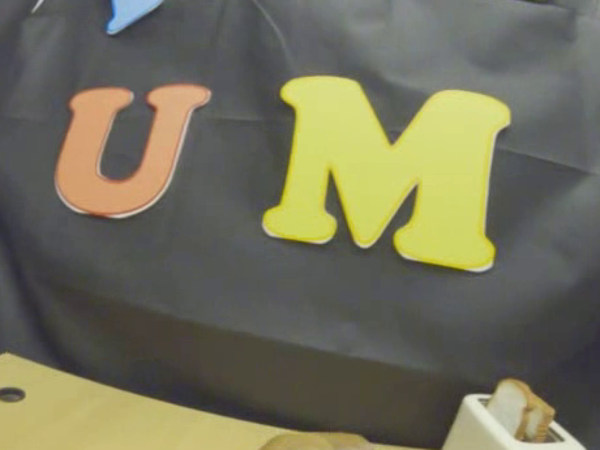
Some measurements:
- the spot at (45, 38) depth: 84 cm
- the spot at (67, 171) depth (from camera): 79 cm
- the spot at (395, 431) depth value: 61 cm
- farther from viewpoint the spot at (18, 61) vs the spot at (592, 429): the spot at (18, 61)
